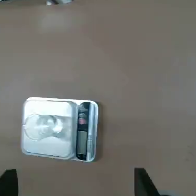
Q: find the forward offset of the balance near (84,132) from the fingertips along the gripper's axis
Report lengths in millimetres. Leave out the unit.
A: 323
